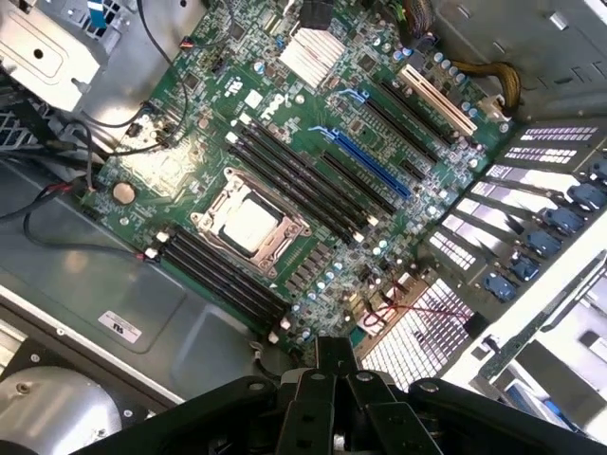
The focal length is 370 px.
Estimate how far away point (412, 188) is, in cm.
35.7
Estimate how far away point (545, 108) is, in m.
0.305
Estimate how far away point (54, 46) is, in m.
0.245
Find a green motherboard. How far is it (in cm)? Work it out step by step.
Position in the image: (313, 168)
Edges: (174, 61), (419, 241)
Apparent span = √((419 - 174)² + (241 - 61)²) = 304 px
Actual span ≈ 28.3 cm
Distance = focal length · actual span / apparent span = 370 · 28.3 / 304 = 34.4 cm
